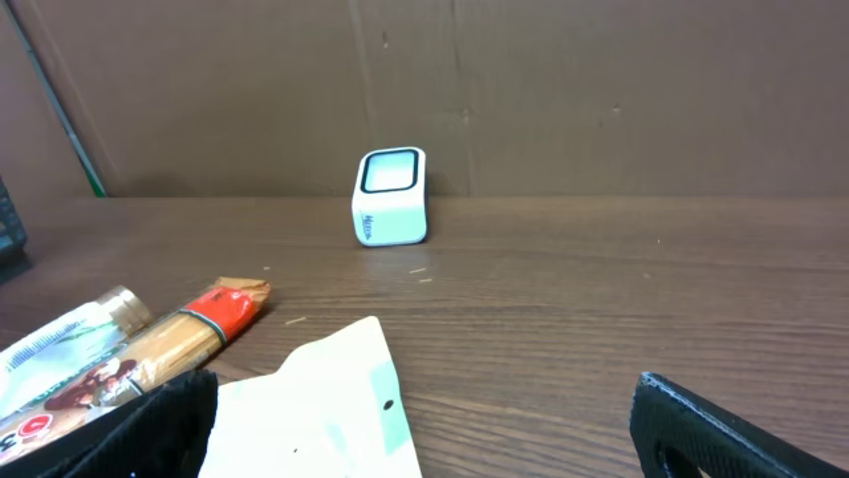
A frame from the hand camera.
Q1. From where this photo was taken, how far away is the white cube-shaped scanner? Roughly is fine.
A1. The white cube-shaped scanner sits about 0.52 m away.

Q2. How much is the width of the white cube-shaped scanner? Roughly is fine.
A2. About 0.09 m.

